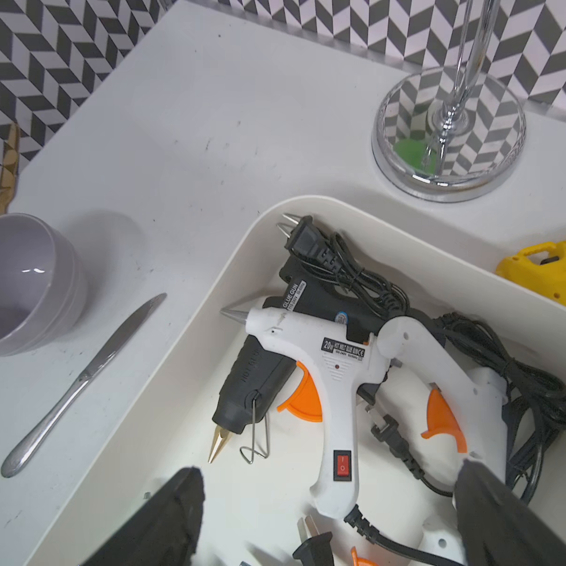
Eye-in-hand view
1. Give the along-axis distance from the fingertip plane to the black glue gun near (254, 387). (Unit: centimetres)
around 11.4 centimetres
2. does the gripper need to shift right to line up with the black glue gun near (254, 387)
no
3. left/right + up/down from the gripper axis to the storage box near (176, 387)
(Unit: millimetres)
left 96 millimetres; down 77 millimetres
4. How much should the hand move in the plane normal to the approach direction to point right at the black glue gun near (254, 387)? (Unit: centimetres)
left 3.7 centimetres; down 7.3 centimetres
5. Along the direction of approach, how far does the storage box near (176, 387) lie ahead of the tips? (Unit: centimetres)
around 11.8 centimetres
